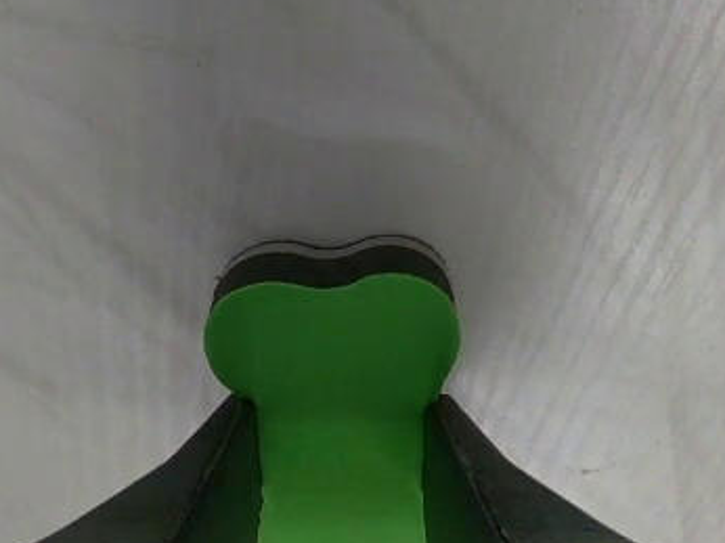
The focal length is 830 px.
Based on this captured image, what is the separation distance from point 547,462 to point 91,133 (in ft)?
0.355

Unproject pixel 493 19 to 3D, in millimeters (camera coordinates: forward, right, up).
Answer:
(124, 19, 37)

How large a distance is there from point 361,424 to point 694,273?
0.063m

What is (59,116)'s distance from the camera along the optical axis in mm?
142

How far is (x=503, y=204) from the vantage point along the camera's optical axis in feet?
0.455

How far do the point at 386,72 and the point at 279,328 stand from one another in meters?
0.044

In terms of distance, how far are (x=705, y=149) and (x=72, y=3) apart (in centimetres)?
10.2

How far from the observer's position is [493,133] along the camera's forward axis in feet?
0.436

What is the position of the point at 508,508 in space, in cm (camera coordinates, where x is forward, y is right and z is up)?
(9.0, 1.6, -2.6)

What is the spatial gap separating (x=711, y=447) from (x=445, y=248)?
68 mm

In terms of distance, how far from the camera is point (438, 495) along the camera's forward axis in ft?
0.347

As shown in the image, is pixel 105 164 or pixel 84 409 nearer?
pixel 105 164

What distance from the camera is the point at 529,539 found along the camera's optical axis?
0.080 meters

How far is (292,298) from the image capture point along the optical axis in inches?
5.11

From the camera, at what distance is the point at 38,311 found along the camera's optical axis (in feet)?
0.539

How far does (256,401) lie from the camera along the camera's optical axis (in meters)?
0.138

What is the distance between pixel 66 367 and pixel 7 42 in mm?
68

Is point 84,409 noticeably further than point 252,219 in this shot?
Yes

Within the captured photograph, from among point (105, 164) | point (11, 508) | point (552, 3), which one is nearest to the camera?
point (552, 3)

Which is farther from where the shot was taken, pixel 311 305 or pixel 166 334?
pixel 166 334

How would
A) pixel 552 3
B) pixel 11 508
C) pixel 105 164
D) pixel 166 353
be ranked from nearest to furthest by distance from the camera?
1. pixel 552 3
2. pixel 105 164
3. pixel 166 353
4. pixel 11 508

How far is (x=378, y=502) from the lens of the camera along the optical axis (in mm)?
148

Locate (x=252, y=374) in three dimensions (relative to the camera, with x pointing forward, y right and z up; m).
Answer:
(0.136, -0.018, -0.017)
